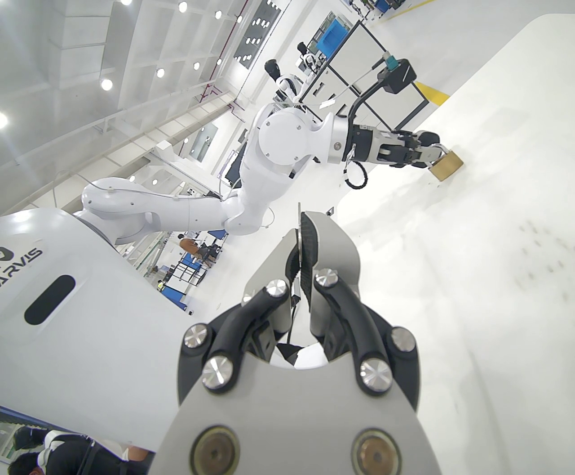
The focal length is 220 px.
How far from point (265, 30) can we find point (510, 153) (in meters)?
6.658

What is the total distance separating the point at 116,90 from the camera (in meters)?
3.683

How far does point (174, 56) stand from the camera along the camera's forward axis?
13.978 ft

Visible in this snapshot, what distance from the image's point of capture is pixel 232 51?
5258 mm

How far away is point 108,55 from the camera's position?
310.7 centimetres

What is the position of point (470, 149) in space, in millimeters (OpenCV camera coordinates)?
(297, -130, 346)

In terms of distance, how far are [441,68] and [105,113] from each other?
5.403m

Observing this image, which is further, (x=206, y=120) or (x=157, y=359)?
(x=206, y=120)

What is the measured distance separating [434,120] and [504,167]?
0.251 m

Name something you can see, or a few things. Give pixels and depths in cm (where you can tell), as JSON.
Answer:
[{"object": "lock", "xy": [446, 164], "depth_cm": 34.7}, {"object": "key", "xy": [298, 221]}]

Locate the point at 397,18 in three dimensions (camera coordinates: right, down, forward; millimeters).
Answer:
(2078, -4135, 3952)

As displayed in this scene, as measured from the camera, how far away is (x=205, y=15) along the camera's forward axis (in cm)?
415.0

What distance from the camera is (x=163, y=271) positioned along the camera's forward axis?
471.5 cm

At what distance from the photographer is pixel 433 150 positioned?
1.103 feet

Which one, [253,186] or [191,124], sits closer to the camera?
[253,186]

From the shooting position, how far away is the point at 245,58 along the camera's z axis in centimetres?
532.6

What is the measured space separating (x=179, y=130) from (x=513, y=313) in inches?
249.41

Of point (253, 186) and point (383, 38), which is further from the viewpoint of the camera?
point (383, 38)
